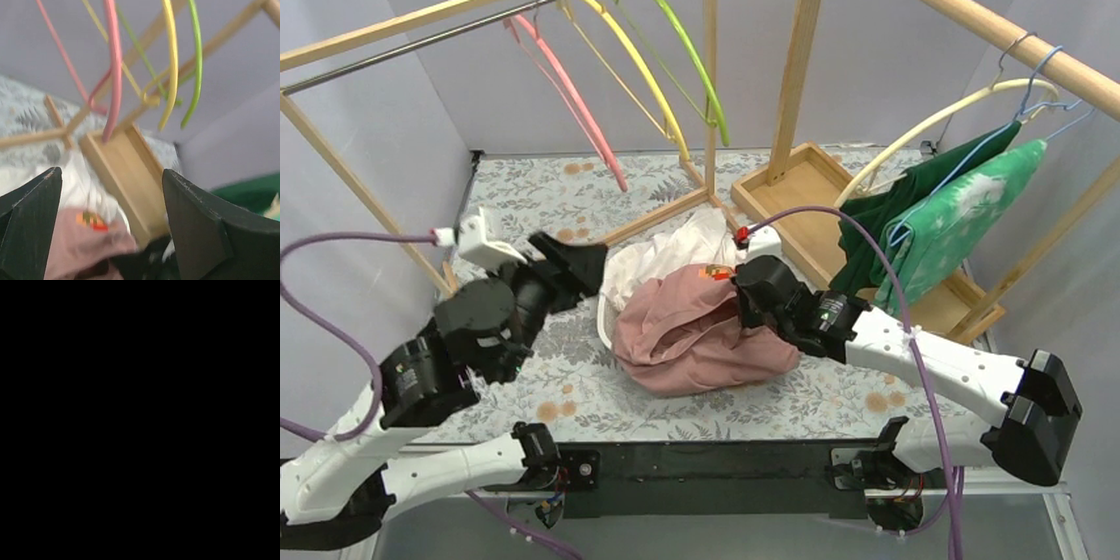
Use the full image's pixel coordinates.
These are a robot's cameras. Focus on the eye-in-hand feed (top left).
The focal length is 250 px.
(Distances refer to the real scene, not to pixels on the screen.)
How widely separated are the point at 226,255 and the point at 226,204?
2.9 cm

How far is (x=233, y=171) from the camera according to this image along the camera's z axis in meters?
0.947

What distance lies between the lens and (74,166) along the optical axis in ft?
1.745

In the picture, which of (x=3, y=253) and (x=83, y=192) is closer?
(x=3, y=253)

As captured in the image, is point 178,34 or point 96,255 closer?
point 96,255

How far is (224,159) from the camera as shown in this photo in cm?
98.9

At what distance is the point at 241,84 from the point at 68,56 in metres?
0.606

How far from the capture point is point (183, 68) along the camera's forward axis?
62.8cm

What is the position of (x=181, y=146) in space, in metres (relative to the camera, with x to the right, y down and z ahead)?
(0.186, 0.031, 1.173)

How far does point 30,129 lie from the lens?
2.180ft

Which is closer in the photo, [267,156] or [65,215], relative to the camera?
[65,215]

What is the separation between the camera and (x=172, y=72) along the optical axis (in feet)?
0.997

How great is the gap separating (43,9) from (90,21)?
4.66 inches

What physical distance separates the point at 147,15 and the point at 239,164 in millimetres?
599

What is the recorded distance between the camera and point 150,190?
84.9 cm

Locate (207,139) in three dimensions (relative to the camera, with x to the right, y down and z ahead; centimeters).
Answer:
(27.9, -0.3, 108.1)

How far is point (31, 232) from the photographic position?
9.4cm

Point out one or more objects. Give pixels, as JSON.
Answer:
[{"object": "pink hanger", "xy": [114, 59]}]
